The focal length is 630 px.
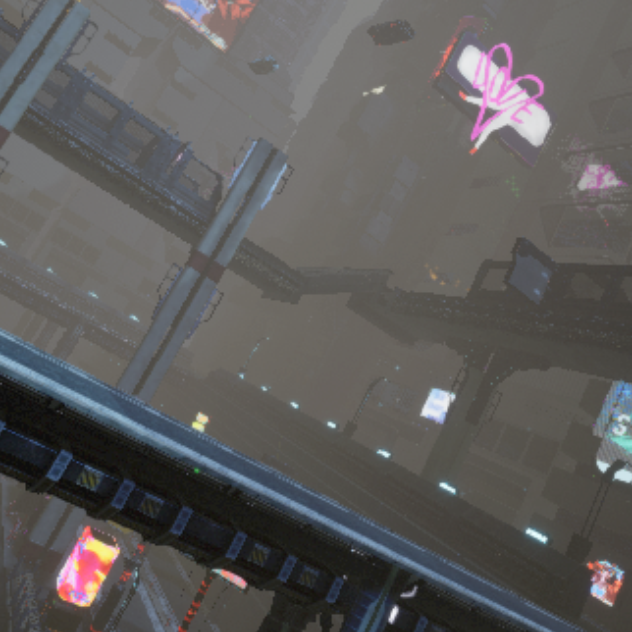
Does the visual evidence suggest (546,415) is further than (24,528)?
Yes

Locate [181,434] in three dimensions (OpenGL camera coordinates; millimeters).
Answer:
(-3154, -2648, -14491)

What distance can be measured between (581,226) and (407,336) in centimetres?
1955

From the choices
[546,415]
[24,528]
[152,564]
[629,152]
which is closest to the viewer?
[24,528]

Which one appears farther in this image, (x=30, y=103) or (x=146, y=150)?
(x=146, y=150)

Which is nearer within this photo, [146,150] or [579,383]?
[146,150]

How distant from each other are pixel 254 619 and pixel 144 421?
3046 centimetres

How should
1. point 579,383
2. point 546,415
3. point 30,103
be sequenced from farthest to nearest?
point 546,415, point 579,383, point 30,103

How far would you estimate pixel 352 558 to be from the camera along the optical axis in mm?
14388

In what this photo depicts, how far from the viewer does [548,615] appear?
22713 mm

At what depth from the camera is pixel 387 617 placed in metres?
15.4

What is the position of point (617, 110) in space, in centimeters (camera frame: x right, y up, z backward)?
(2750, 1932, -5974)

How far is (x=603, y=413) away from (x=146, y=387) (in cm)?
2720

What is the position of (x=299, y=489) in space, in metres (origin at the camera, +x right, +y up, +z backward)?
(-0.56, -4.47, -17.19)

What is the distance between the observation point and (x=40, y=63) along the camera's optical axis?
3066 cm

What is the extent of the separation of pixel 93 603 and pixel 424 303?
83.8 ft

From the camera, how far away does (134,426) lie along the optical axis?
11853 millimetres

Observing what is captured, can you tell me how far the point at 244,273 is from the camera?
4207cm

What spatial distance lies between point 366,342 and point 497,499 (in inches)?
1156

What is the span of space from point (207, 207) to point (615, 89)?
44.1m

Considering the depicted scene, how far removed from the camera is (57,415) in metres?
11.0

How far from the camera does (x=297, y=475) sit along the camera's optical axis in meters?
42.5

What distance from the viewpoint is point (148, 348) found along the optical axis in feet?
116
